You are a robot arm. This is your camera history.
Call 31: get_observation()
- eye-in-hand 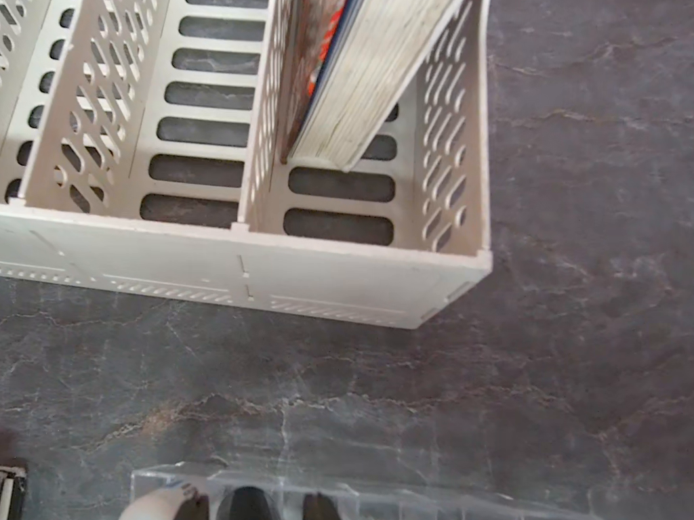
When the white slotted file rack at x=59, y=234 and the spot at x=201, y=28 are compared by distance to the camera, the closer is the white slotted file rack at x=59, y=234.
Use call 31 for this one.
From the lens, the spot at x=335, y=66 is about 19 centimeters away.
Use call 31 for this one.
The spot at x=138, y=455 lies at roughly 20 centimeters from the camera.
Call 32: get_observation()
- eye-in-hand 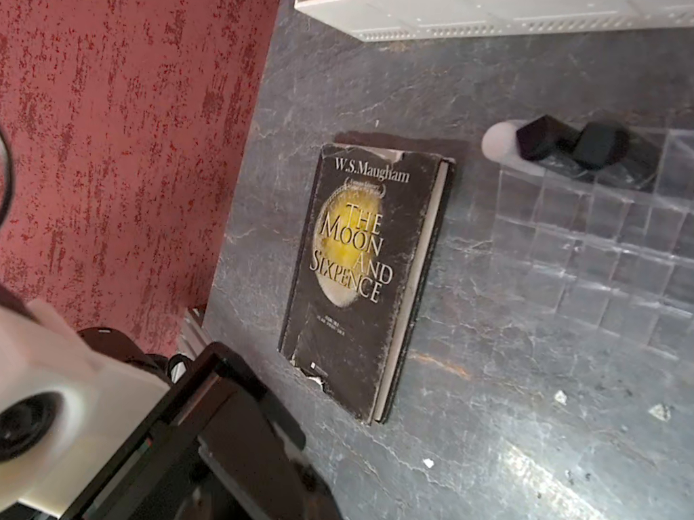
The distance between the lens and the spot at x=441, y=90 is 40 centimeters.
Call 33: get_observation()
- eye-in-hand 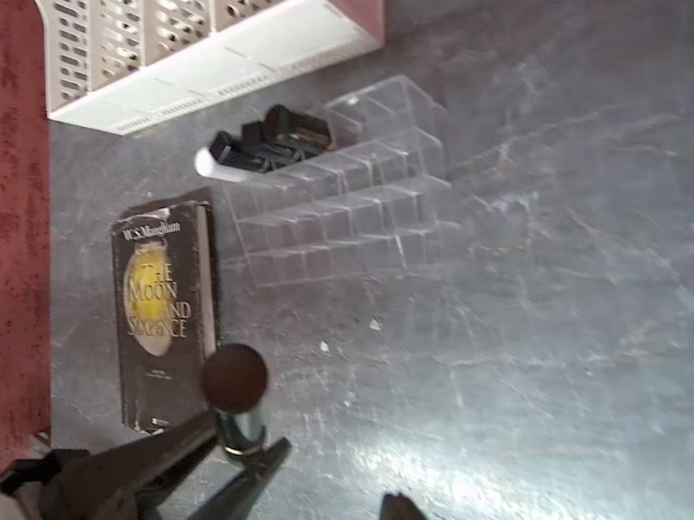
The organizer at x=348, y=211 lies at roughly 35 centimeters from the camera.
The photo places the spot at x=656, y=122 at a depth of 27 centimeters.
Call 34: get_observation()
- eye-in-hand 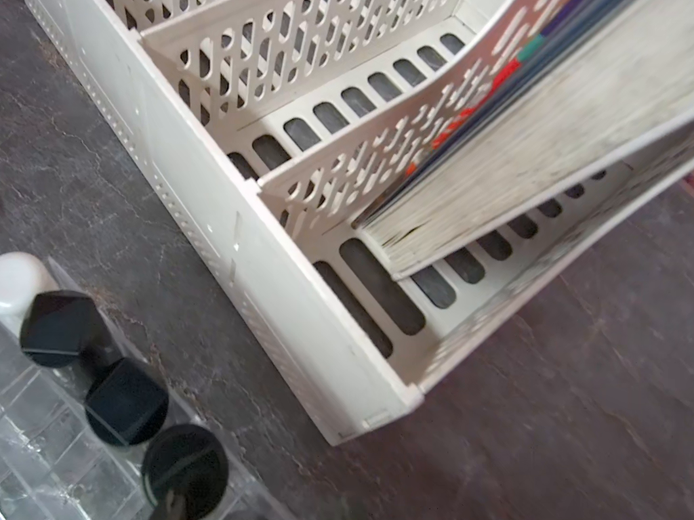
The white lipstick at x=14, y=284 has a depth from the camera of 11 centimeters.
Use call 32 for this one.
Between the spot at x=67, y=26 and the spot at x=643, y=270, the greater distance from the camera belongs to the spot at x=67, y=26.
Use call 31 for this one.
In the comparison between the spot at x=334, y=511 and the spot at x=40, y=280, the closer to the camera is the spot at x=334, y=511.
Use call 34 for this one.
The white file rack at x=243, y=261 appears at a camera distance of 18 centimeters.
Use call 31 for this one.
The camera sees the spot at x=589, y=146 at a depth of 29 centimeters.
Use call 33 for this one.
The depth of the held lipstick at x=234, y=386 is 12 centimeters.
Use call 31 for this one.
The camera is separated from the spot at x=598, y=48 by 31 centimeters.
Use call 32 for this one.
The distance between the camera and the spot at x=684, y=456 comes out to 28 centimeters.
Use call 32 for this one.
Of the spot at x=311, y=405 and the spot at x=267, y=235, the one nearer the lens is the spot at x=311, y=405.
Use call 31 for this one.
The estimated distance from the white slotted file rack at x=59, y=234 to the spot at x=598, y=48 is 31 centimeters.
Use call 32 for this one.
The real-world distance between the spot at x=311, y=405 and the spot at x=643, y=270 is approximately 31 centimeters.
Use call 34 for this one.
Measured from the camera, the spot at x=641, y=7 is 12 centimeters away.
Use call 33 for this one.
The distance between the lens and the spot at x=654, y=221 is 27 centimeters.
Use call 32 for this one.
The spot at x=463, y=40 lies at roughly 39 centimeters from the camera.
